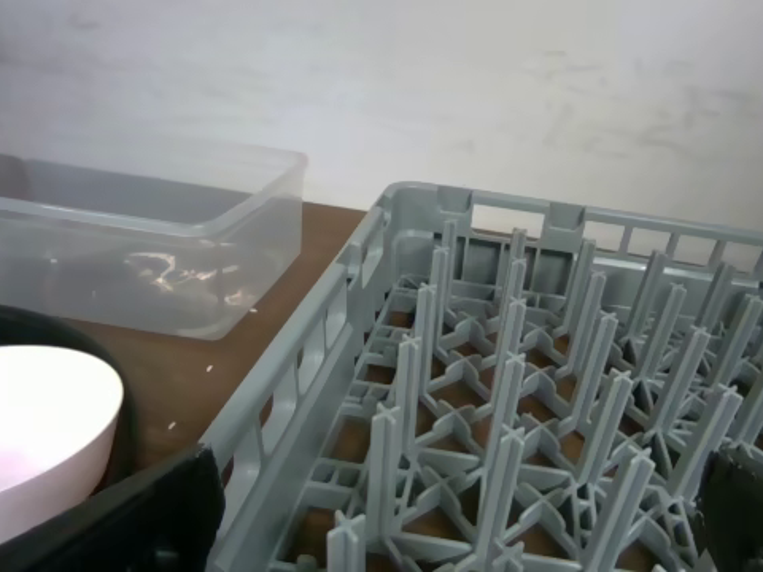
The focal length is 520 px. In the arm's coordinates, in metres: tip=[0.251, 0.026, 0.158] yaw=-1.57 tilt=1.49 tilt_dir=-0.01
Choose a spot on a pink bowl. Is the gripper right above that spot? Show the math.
Pink bowl: pixel (29, 429)
Where the gripper would land: below the image
Offset right in the image ≈ -0.225 m
Offset up in the image ≈ 0.142 m
Image right, in the arm's axes = (cos(yaw), sin(yaw)) = (cos(-1.57), sin(-1.57)) = (0.001, -1.000)
Image up, in the arm's axes = (-sin(yaw), cos(yaw)) = (1.000, 0.001)
Move = offset right × image right + offset up × image up = -0.225 × (0.001, -1.000) + 0.142 × (1.000, 0.001) = (0.142, 0.225) m
New position = tip + move = (0.251, 0.026) + (0.142, 0.225) = (0.393, 0.251) m
Distance to move = √(0.142² + 0.225²) = 0.266 m
Lined up (within 0.02 m)? 0.266 ≥ 0.02, so no
